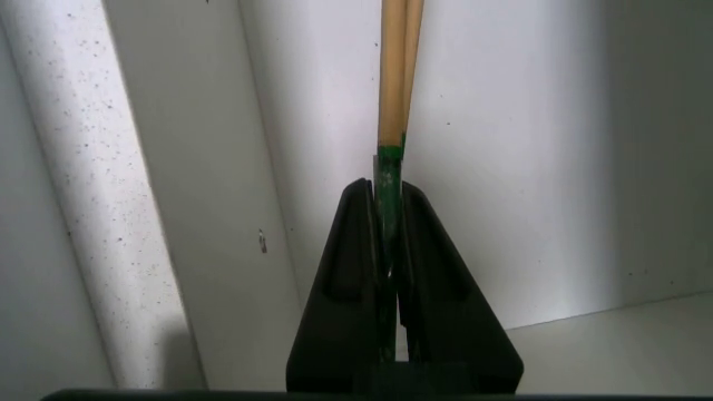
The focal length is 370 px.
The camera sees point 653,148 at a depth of 0.195 metres.
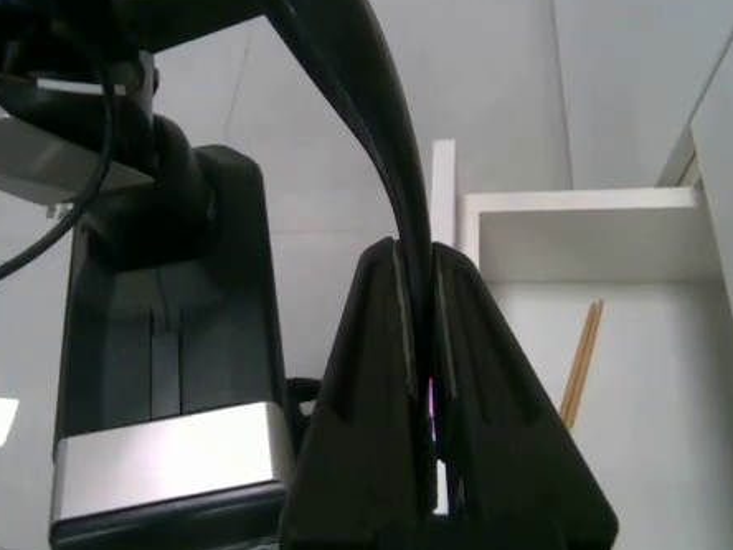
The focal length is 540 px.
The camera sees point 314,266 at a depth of 1.056 metres.
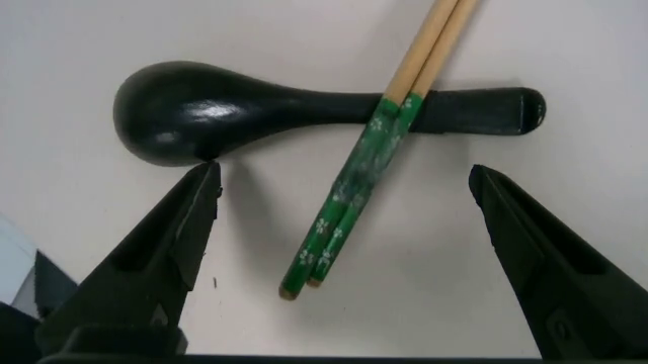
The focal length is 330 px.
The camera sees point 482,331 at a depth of 0.136 metres.
